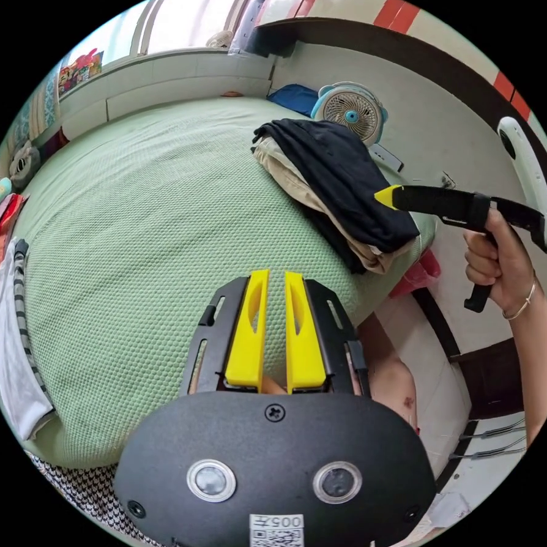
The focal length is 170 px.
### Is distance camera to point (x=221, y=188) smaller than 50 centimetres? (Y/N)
Y

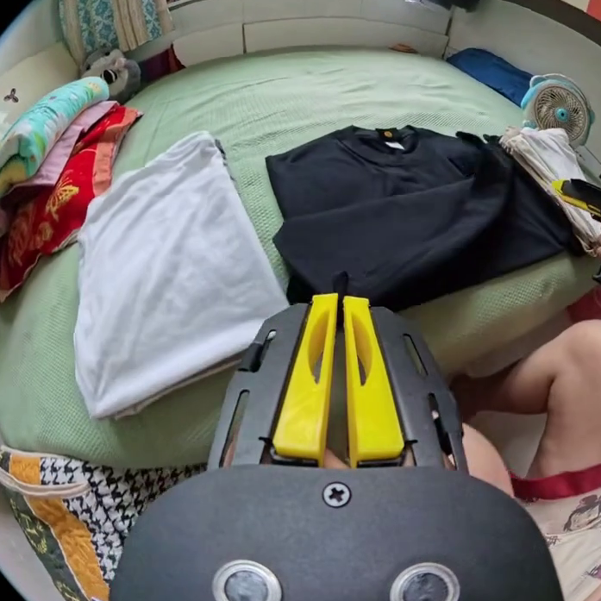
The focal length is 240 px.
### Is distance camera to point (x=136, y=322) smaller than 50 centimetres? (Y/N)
Y

